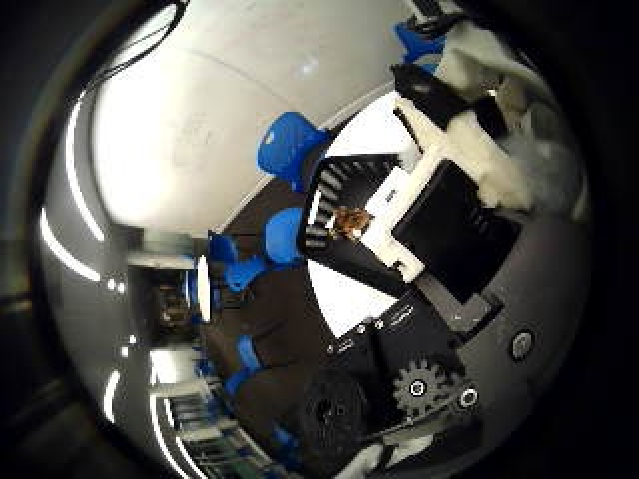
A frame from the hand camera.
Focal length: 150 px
Depth-wise, which is further back, pixel (306, 306) or pixel (224, 182)?
Answer:
Pixel (224, 182).
How far away does pixel (342, 204) sit from the point where this was shot? No need to be exact.
Answer:
0.5 m.
Pixel (204, 298) or pixel (284, 264), which one's closer?
Answer:
Pixel (284, 264).
what depth is pixel (278, 206) at
No need to be exact.
Answer:
2.1 m.
Could you estimate how far pixel (212, 208) is from the camera? No need to be exact.
Answer:
2.6 m.
